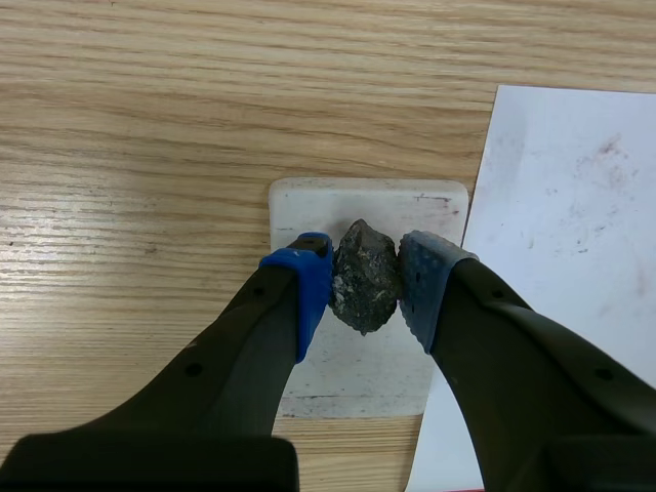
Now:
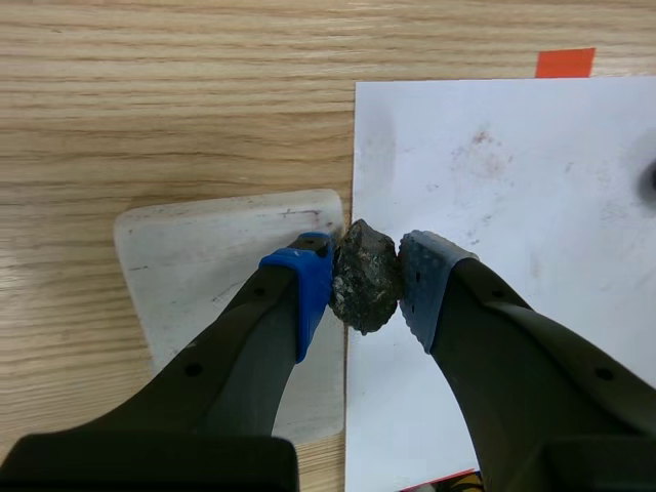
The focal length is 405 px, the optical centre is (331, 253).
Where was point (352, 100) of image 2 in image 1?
[491, 102]
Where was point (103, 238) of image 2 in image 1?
[254, 200]
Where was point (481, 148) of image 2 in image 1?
[606, 158]
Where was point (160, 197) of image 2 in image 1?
[308, 170]
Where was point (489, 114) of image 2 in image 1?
[621, 126]
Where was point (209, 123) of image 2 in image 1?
[363, 110]
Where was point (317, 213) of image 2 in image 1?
[447, 201]
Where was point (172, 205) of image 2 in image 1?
[318, 178]
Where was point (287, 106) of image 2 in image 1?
[433, 101]
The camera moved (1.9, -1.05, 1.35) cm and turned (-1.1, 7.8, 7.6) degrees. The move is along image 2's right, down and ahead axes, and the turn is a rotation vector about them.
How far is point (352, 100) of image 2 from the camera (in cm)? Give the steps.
Match in image 1: (491, 102)
Lens distortion: small
With the camera's turn undone = (491, 102) rotated by (1.1, -7.8, -7.6) degrees = (410, 84)
Shift in x = 410 - 352 = 58 px
Pixels from centre = 410 - 331 = 79 px
Depth = (focal length * move right - pixels from centre * move ahead) / shift = (405 * 1.9 - 79 * 1.35) / 58 = (769.5 - 106.65) / 58 = 662.85 / 58 = 11.4 cm
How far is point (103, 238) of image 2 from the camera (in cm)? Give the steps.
Match in image 1: (254, 200)
Lens distortion: small
With the camera's turn undone = (254, 200) rotated by (1.1, -7.8, -7.6) degrees = (188, 205)
Shift in x = 188 - 103 = 85 px
Pixels from centre = 188 - 331 = -143 px
Depth = (focal length * move right - pixels from centre * move ahead) / shift = (405 * 1.9 - (-143) * 1.35) / 85 = (769.5 - (-193.05)) / 85 = 962.55 / 85 = 11.3 cm
